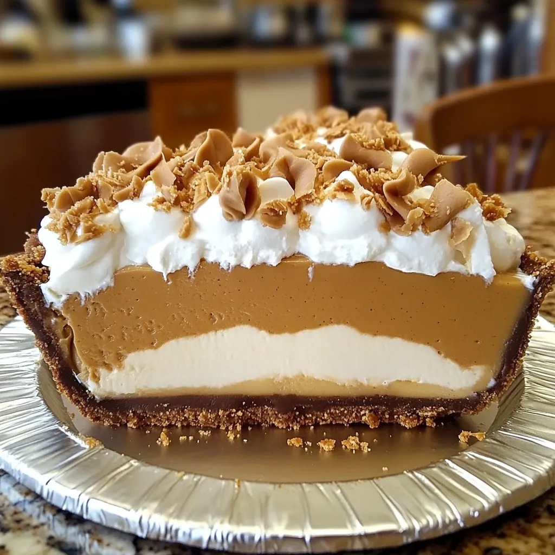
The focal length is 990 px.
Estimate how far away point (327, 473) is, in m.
0.385
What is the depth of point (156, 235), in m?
0.391
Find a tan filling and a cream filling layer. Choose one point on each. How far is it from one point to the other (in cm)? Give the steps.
Tan filling: pixel (298, 306), depth ≈ 40.4 cm
Cream filling layer: pixel (286, 364), depth ≈ 41.5 cm
Difference in the image plane ≈ 2.5 cm
Depth difference = 41.5 - 40.4 = 1.1 cm
Total distance = √(difference in the image plane² + depth difference²) = √(2.5² + 1.1²) = 2.7 cm
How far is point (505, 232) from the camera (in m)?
0.393
